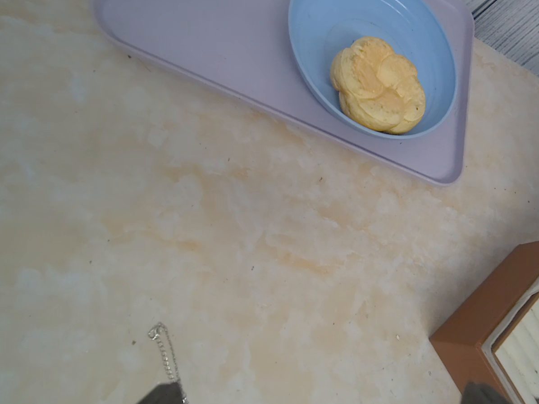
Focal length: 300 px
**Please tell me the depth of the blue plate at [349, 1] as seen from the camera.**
33.4 centimetres

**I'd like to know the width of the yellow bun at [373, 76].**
9.9 centimetres

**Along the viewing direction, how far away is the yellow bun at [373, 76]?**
28.4 centimetres

